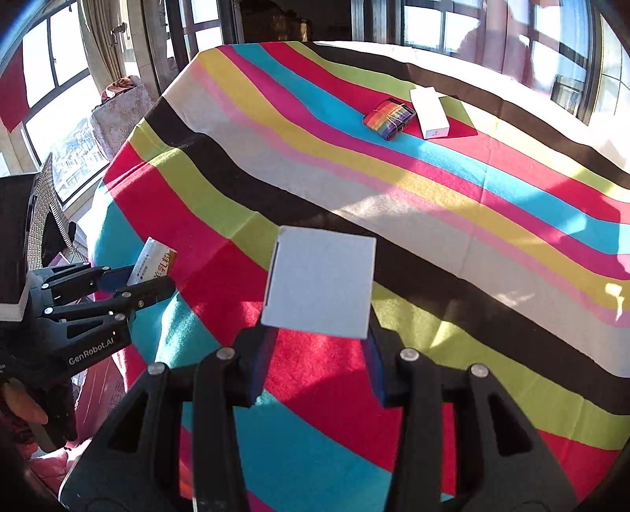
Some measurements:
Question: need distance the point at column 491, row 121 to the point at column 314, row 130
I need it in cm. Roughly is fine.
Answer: 31cm.

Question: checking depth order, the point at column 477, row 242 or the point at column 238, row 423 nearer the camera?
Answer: The point at column 238, row 423.

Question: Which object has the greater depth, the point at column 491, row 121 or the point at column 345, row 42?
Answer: The point at column 345, row 42.

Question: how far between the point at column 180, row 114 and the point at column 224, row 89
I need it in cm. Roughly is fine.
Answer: 8cm.

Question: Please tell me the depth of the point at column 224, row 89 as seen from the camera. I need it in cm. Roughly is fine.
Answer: 31cm.

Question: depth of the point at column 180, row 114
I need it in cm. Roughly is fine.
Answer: 29cm.

